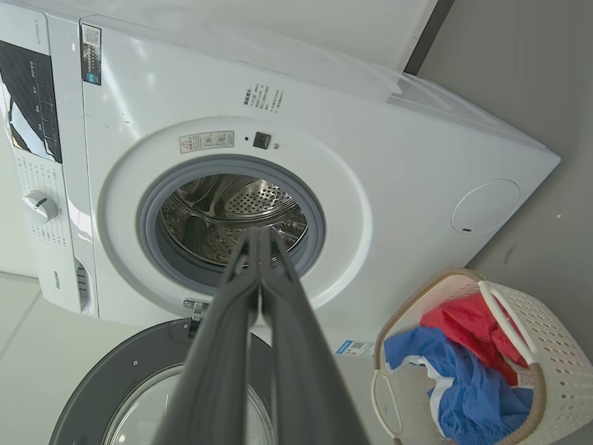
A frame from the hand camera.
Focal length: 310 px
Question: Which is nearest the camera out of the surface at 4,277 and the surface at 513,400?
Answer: the surface at 513,400

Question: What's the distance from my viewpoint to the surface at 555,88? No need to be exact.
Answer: 57 cm

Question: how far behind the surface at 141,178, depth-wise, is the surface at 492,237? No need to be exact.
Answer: 18 cm

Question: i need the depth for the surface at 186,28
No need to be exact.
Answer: 44 cm

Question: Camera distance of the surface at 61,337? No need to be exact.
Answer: 105 cm

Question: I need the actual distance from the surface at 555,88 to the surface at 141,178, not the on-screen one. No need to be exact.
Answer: 73 cm

